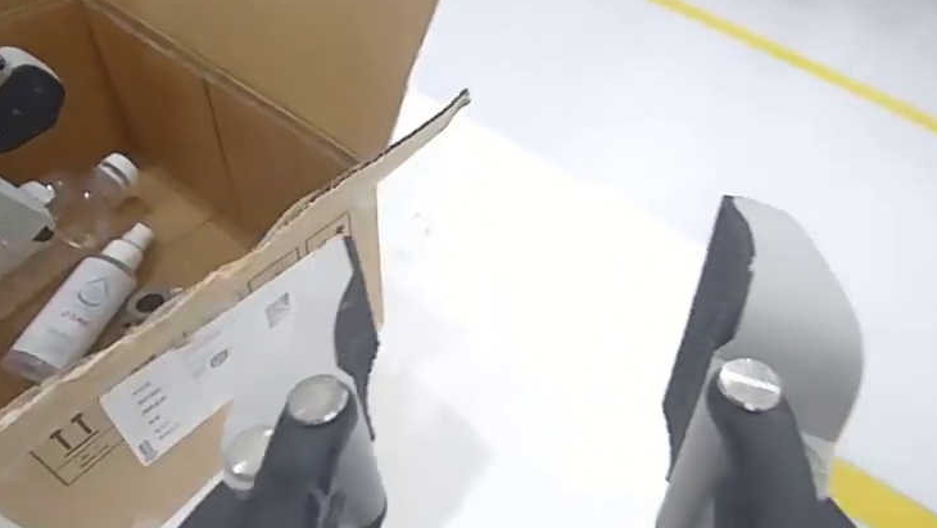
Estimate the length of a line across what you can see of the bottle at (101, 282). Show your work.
True size ≈ 13.4 cm
Endpoints: (24, 378), (148, 226)
Apparent size = √((148 − 24)² + (378 − 226)²) = 196 px
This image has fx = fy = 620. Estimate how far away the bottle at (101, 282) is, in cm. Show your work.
Distance from the camera = focal length × true size ÷ apparent size = 620 × 13.4 ÷ 196 = 42.4 cm
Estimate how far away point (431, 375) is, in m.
0.470
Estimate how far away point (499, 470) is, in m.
0.431
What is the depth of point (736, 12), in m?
2.268
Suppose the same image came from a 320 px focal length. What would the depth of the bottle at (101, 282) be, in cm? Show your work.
Distance from the camera = focal length × true size ÷ apparent size = 320 × 13.4 ÷ 196 = 21.9 cm
